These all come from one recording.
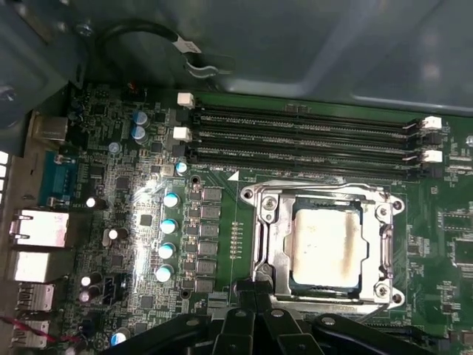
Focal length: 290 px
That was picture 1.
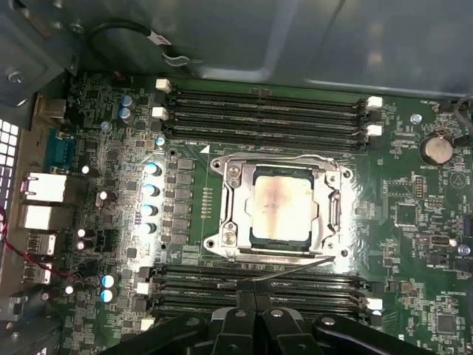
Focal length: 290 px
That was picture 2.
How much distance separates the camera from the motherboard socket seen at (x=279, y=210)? Around 8.0 inches.
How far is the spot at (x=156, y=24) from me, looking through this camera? Approximately 6.5 inches.
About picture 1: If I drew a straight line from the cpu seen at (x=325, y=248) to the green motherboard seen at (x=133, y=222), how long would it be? Approximately 4.5 inches.
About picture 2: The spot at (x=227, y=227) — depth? 8.0 inches, roughly.
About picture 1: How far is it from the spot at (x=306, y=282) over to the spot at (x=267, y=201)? Somewhere around 2.0 inches.
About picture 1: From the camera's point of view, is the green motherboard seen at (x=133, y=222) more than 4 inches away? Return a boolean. true
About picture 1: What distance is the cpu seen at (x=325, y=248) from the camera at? Roughly 6.7 inches from the viewpoint.
